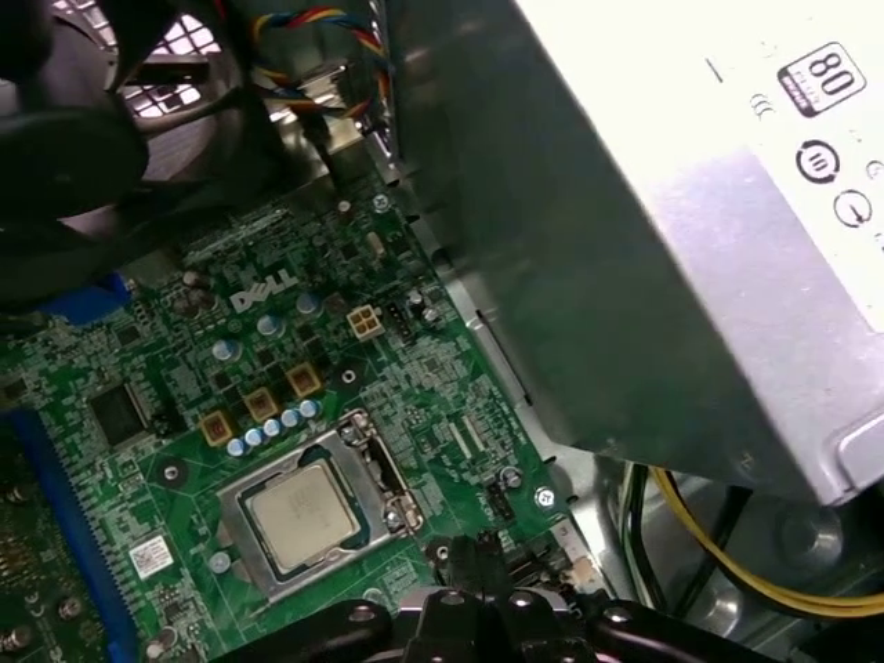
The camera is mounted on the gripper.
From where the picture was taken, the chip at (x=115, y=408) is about 21 centimeters away.
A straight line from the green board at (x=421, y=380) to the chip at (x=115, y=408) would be 12 centimeters long.
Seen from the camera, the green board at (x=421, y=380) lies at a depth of 21 centimeters.
